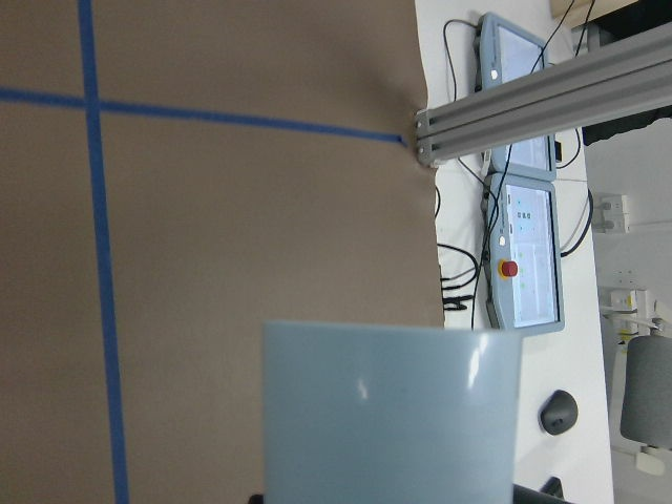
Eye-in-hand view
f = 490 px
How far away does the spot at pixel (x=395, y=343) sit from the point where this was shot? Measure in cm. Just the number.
10.9

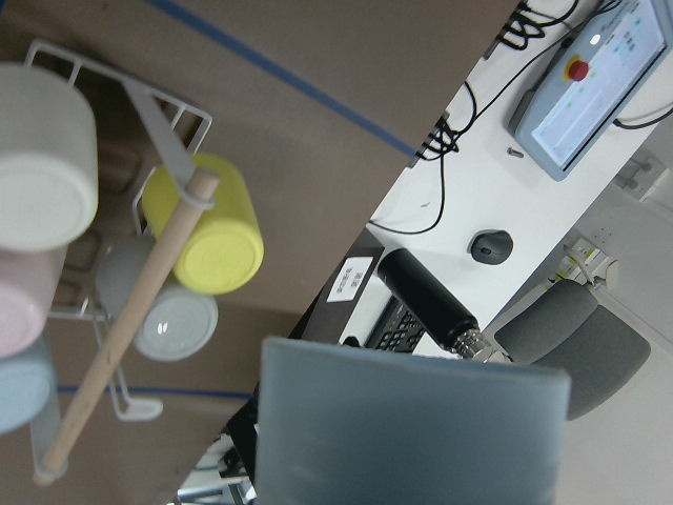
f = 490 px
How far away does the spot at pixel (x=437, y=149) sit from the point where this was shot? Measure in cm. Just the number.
64.2

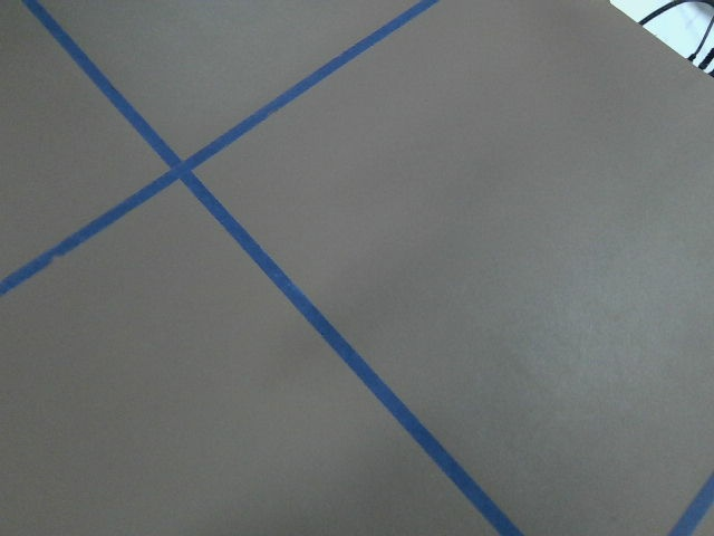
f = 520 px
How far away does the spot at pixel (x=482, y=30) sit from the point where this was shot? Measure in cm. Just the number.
44.8

